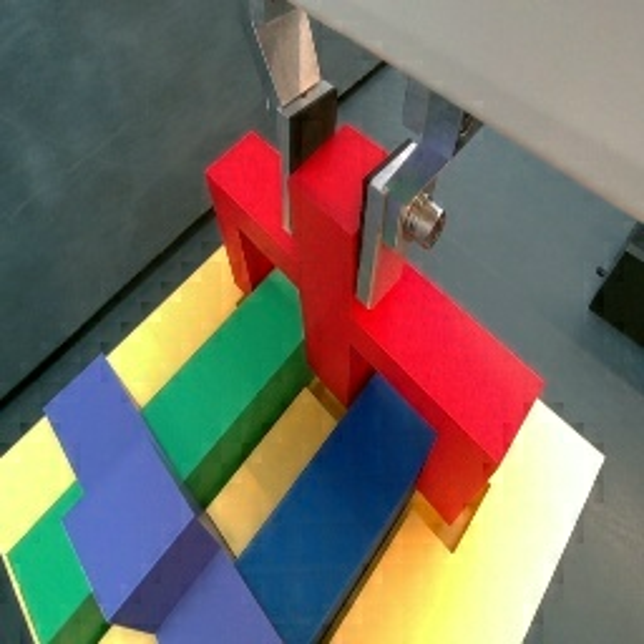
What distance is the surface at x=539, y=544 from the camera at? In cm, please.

17.7 centimetres

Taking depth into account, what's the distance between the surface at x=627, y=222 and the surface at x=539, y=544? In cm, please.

25.8 centimetres

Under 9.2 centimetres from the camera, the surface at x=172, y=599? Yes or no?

No

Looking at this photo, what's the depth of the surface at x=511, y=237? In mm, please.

326 millimetres

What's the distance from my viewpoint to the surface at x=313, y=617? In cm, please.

14.6 centimetres

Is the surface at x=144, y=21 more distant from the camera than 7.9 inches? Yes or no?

Yes

